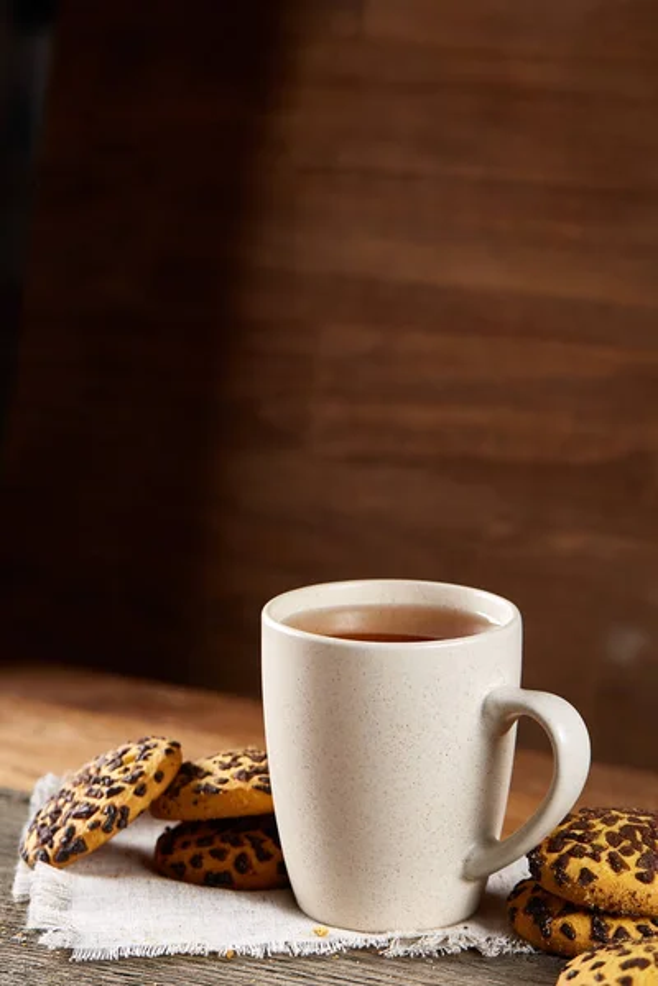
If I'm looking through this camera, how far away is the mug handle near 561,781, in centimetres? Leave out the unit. 66.3
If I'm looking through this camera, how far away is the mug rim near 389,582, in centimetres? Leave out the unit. 72.2
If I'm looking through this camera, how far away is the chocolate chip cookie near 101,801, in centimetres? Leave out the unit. 70.2
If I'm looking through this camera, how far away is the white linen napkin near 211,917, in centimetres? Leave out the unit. 69.0
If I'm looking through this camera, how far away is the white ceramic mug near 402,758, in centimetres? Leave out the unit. 65.9
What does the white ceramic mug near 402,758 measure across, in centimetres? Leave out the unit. 10.2
